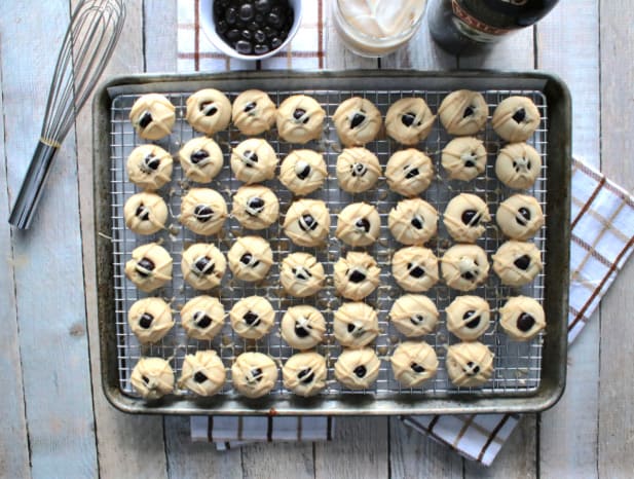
<question>How wide is the whisk handle located at 33,184 from the gripper's point of view? In cm, please. No need to be exact. Spell it out.</question>
<answer>Two centimetres</answer>
<question>How wide does the metal baking sheet located at 330,93 measure? In cm, please. No need to be exact. Spell it out.</question>
<answer>Forty-five centimetres</answer>
<question>The metal baking sheet located at 330,93 from the whisk handle located at 33,184, distance? In cm, please. No need to be exact. Spell it out.</question>
<answer>Thirty-one centimetres</answer>
